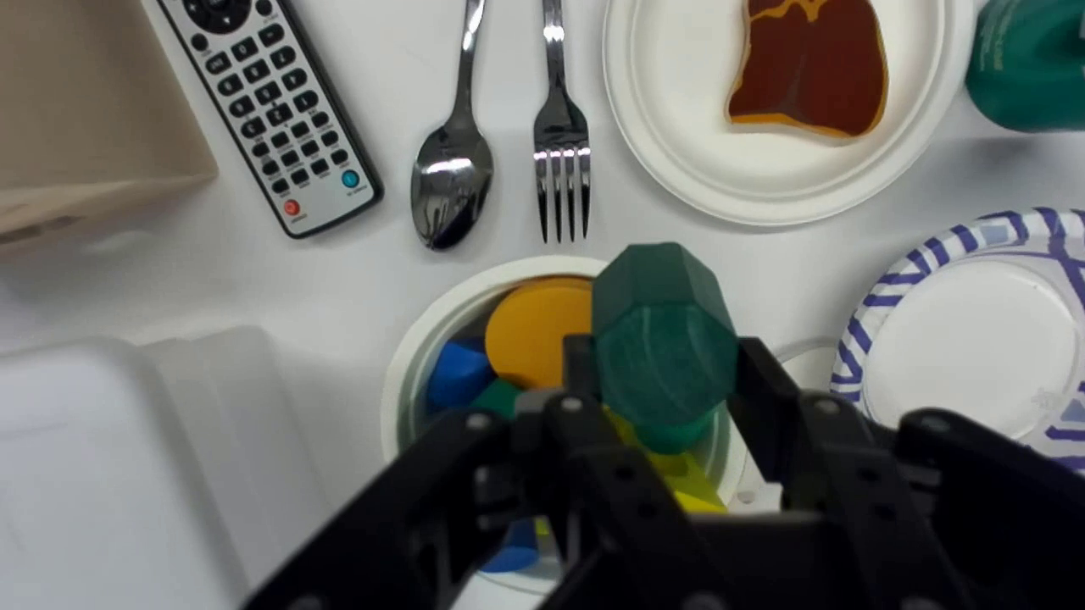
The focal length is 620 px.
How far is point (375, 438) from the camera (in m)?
0.33
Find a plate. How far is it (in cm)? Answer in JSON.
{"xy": [674, 93], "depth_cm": 27.5}
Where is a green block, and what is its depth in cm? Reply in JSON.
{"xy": [663, 339], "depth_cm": 15.4}
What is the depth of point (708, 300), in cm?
16.0
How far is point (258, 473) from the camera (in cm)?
27.4
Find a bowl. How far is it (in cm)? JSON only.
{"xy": [397, 390], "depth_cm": 25.6}
